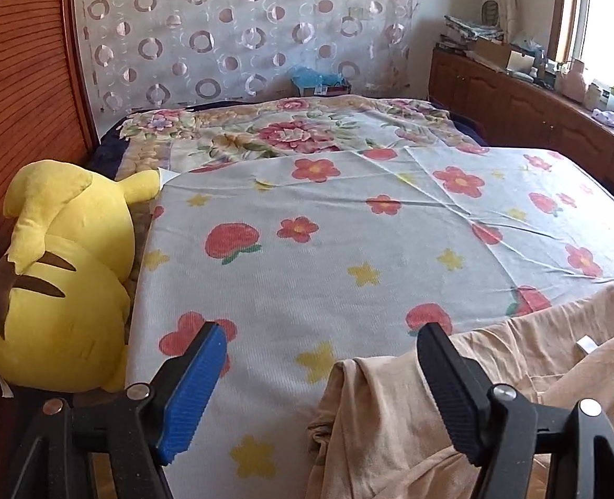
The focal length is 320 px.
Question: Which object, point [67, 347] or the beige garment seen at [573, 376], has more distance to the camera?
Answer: point [67, 347]

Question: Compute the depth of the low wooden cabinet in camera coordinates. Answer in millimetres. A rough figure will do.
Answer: 1073 mm

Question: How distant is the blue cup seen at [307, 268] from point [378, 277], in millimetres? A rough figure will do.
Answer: not in the image

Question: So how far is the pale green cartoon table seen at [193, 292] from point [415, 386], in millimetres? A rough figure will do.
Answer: no pale green cartoon table visible

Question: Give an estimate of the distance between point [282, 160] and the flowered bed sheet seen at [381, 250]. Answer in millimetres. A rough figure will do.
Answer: 187 mm

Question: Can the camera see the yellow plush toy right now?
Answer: yes

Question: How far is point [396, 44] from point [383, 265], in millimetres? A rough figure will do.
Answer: 2151 mm

